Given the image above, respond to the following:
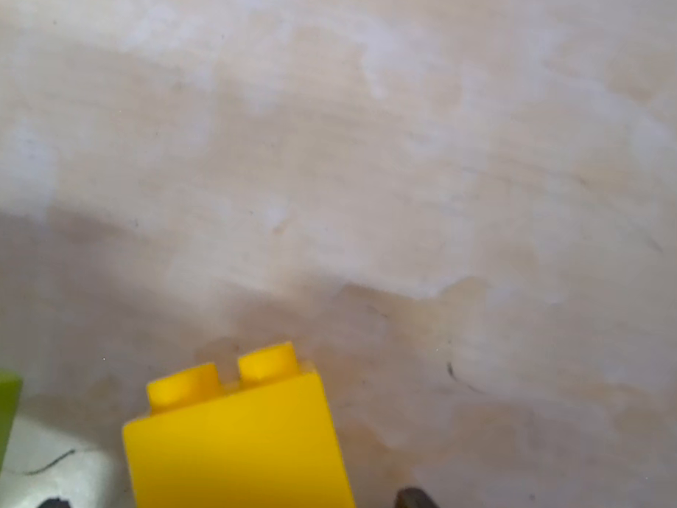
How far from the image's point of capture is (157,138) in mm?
111

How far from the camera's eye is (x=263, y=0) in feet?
0.387

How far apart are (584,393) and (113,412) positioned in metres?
0.097

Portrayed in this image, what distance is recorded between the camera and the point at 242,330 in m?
0.107

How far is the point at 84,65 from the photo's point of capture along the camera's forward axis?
0.112 meters

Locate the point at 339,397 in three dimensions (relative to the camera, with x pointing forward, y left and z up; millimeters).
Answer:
(107, 1, -28)

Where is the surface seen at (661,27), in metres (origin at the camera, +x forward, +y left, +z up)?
(0.124, -0.068, 0.046)

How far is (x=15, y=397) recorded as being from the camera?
9.9 cm

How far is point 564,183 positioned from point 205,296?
0.264 feet

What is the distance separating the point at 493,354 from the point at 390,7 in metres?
0.076

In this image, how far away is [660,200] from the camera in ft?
0.391

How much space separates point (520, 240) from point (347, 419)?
0.166ft

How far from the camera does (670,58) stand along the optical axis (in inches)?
4.87

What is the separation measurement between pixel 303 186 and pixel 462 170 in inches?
1.37

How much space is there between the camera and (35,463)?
0.325 ft

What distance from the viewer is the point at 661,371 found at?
0.375 feet

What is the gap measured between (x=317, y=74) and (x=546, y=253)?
2.42 inches

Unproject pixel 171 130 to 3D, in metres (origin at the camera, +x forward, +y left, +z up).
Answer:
(0.112, 0.040, 0.027)

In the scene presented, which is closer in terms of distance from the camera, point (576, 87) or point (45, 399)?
point (45, 399)
